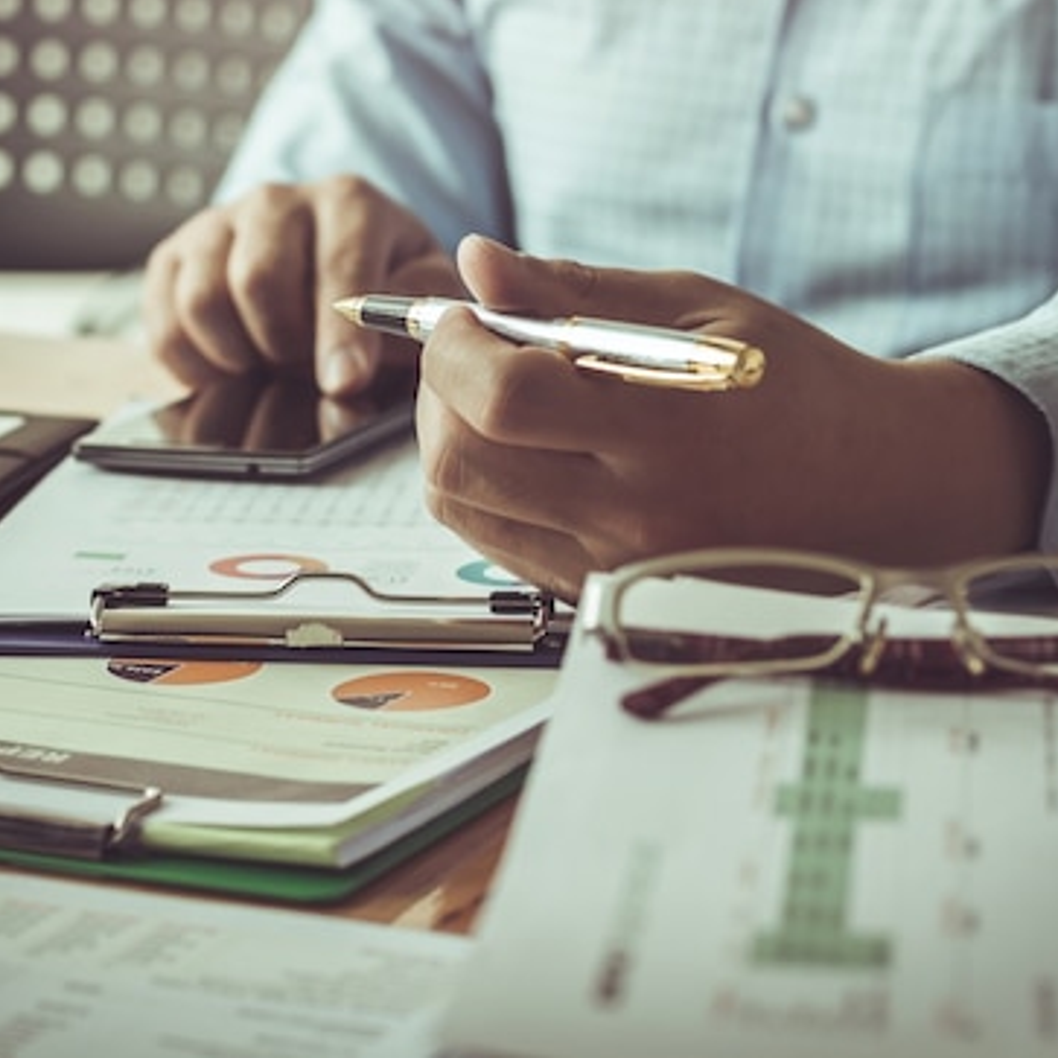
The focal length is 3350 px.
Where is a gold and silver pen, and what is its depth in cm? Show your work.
Position in the image: (581, 342)
Opposite edges: (336, 304), (765, 371)
Span in the image = √((765 - 336)² + (371 - 304)²) = 434 px
Real span ≈ 10.9 cm
Distance from the camera = focal length × real span / span in the image = 3350 × 10.9 / 434 = 84.1 cm
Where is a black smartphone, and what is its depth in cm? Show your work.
Position in the image: (255, 429)
Opposite edges: (77, 447), (412, 412)
Span in the image = √((412 - 77)² + (447 - 412)²) = 337 px
Real span ≈ 10.8 cm
Distance from the camera = focal length × real span / span in the image = 3350 × 10.8 / 337 = 107.4 cm
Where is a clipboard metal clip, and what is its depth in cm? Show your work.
Position in the image: (327, 619)
Opposite edges: (88, 613), (555, 619)
Span in the image = √((555 - 88)² + (619 - 613)²) = 467 px
Real span ≈ 12.4 cm
Distance from the camera = focal length × real span / span in the image = 3350 × 12.4 / 467 = 89.0 cm
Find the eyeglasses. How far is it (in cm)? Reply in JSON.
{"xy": [916, 625], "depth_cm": 78.6}
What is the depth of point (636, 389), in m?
0.852
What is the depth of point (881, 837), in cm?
71.5
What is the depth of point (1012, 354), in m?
0.951
